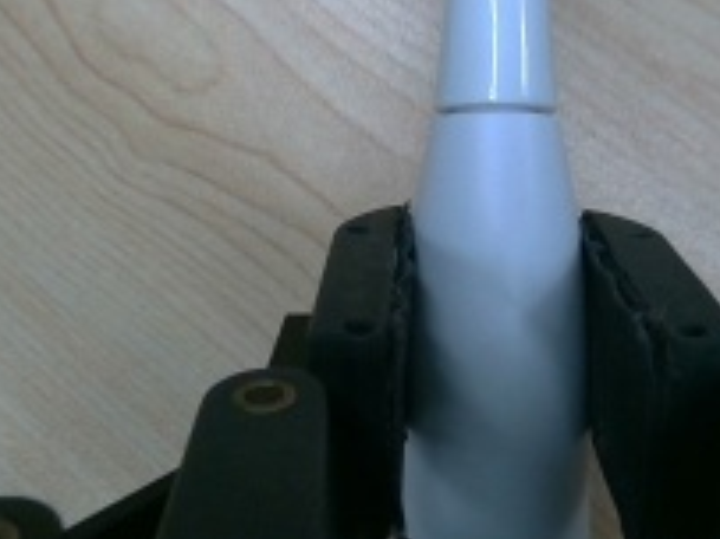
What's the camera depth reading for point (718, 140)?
11.4 cm
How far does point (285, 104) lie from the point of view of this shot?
12.5 cm
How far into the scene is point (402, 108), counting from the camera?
12.2 cm
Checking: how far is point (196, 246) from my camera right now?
12.8 cm
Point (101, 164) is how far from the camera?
13.0 cm
